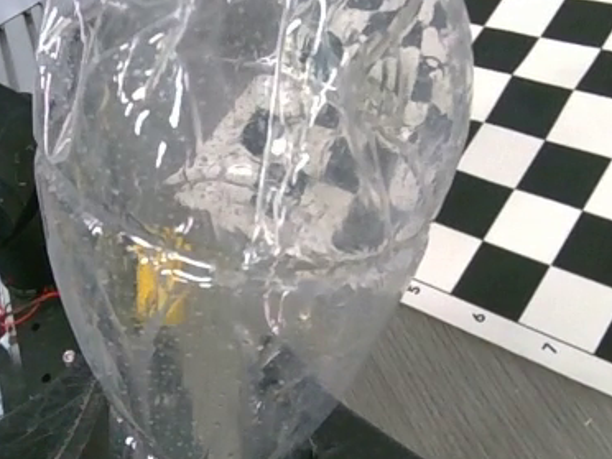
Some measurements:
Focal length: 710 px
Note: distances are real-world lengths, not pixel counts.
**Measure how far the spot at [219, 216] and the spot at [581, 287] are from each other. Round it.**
Around 13in.

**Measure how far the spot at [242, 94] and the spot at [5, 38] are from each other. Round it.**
Around 26in.

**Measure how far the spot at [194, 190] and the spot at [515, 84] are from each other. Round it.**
Around 16in.

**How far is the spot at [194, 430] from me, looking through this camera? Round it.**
Maybe 3in.

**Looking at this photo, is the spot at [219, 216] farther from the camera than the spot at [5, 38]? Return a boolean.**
False

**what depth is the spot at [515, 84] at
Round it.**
Somewhere near 18in.

